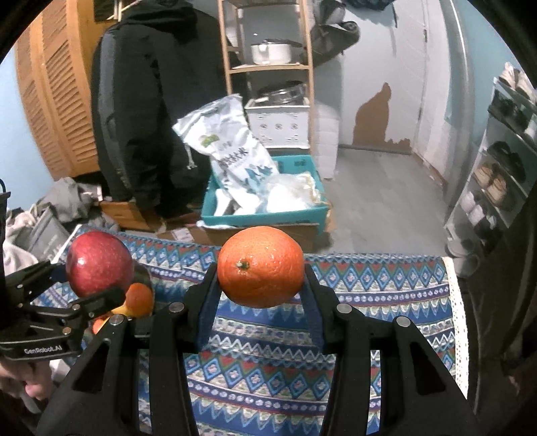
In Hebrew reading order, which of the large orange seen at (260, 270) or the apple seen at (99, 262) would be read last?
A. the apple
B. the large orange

A

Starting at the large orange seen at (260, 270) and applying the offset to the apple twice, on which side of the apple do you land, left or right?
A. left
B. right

A

